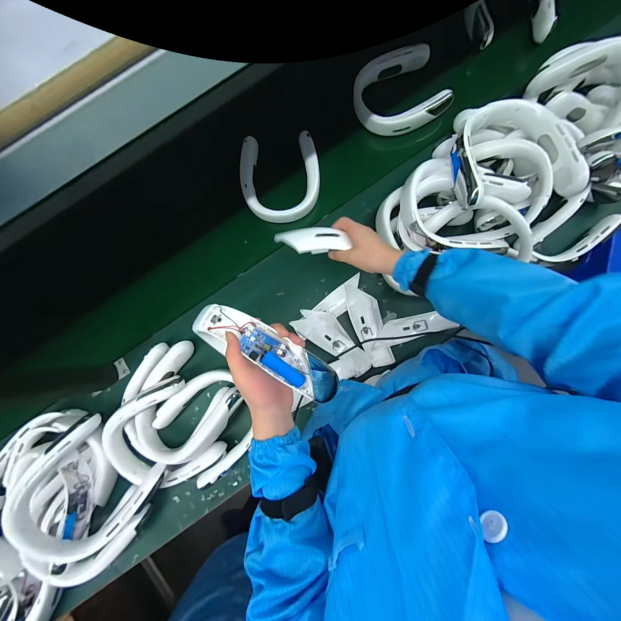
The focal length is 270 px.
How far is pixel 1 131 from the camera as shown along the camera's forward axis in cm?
17.4

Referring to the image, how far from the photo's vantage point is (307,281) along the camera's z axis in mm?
611

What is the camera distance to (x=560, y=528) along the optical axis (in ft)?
0.51

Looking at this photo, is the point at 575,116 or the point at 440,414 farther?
the point at 575,116

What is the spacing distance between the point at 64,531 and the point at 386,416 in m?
0.63

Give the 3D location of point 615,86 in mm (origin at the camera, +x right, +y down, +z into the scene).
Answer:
(659, -484, 574)

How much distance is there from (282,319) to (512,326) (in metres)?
0.44

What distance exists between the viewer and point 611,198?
0.58m

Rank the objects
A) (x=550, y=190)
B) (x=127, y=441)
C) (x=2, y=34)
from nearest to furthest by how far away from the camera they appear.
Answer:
(x=2, y=34) → (x=550, y=190) → (x=127, y=441)

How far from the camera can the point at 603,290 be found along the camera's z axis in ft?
0.80

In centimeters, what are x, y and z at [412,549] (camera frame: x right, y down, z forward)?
(7.1, 16.5, 18.4)

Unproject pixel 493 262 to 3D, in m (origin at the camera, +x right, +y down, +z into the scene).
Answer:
(0.224, -0.059, 0.326)

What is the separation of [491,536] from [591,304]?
224 mm

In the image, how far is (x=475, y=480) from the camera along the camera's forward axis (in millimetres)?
209

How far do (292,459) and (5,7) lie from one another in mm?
476

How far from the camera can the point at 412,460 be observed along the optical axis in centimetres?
24.1

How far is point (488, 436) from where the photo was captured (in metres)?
0.23

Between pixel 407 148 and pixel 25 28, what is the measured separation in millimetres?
749

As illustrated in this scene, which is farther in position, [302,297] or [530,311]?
[302,297]

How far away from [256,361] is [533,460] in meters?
0.27

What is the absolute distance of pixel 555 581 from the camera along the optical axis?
0.14 meters

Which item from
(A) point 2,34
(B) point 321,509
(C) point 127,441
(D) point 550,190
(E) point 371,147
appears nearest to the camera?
(A) point 2,34
